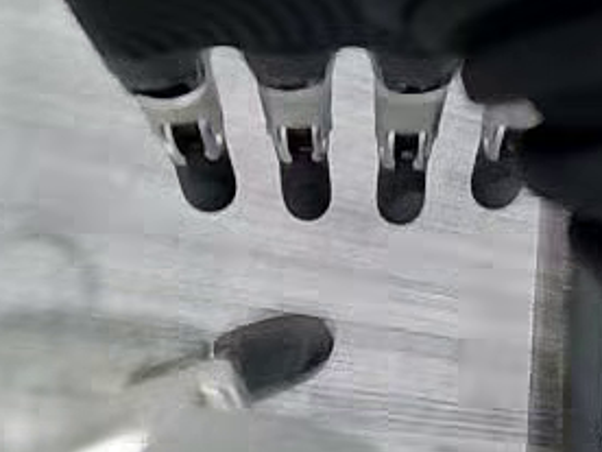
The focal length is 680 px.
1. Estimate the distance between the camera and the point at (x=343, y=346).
Approximately 25.3 inches.
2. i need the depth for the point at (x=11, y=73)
It's 24.4 inches away.
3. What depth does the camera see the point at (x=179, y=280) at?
That's 24.4 inches.
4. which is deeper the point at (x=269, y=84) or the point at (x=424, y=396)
I think the point at (x=424, y=396).
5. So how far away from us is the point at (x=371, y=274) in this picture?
It's about 26.1 inches away.
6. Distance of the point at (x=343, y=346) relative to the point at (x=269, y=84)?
My estimate is 20.4 inches.
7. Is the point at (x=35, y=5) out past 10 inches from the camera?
Yes.
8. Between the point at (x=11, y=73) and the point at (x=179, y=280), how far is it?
I get 8.5 inches.
